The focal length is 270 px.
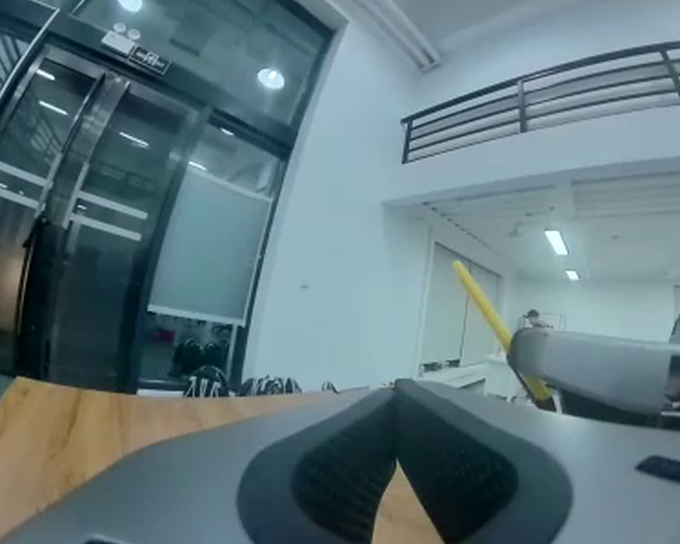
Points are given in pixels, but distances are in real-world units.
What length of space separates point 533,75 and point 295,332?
11.490 ft

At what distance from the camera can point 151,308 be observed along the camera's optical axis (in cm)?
203.2

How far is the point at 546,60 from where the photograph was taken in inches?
75.01

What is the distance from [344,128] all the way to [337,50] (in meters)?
1.015

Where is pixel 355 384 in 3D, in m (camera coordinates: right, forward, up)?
(0.147, 2.968, -1.256)

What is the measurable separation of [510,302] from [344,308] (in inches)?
200.45

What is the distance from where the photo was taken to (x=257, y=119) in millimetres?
2383

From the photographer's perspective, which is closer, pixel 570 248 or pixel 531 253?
pixel 570 248

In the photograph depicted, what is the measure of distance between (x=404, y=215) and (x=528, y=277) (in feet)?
14.515

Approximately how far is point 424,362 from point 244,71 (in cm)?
445.6

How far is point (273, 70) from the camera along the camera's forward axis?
2.553 meters

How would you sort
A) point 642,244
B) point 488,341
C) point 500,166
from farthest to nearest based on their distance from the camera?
point 488,341, point 642,244, point 500,166

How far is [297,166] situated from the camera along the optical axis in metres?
2.496

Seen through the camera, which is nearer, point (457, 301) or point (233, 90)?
point (233, 90)

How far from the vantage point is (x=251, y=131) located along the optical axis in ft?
7.961

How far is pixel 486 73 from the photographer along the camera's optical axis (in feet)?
8.202

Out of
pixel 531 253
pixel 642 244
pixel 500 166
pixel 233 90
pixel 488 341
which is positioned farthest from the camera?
pixel 488 341

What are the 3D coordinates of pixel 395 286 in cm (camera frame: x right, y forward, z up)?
(68.0, 334.5, -18.5)

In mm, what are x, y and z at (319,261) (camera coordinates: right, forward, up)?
(-202, 2660, 104)

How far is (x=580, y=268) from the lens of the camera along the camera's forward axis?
13.914 ft

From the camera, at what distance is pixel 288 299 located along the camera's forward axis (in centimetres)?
247.9

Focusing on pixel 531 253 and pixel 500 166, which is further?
pixel 531 253

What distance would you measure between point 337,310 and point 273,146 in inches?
69.50
